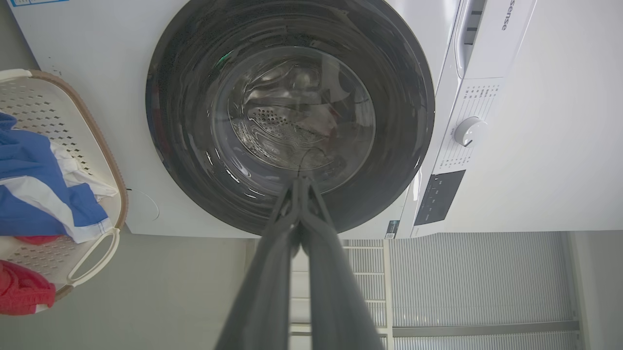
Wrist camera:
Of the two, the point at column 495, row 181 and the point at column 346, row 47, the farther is the point at column 495, row 181.
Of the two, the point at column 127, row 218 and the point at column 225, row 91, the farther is the point at column 127, row 218.
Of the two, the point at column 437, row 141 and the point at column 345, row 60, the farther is the point at column 437, row 141.
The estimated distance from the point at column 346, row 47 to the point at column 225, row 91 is 23 cm.
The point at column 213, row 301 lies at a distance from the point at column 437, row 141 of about 126 cm.
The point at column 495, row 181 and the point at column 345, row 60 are 46 cm apart.
